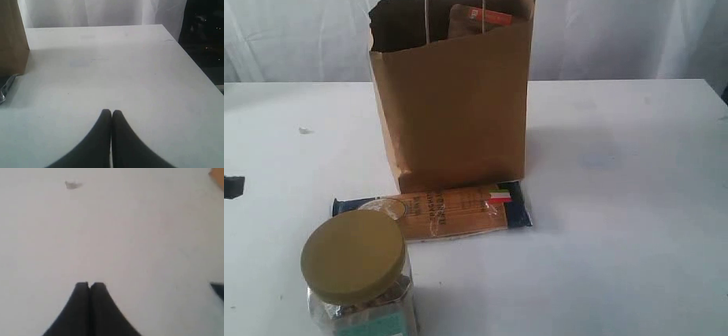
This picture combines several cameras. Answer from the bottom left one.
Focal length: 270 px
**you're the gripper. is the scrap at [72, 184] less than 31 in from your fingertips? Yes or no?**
Yes

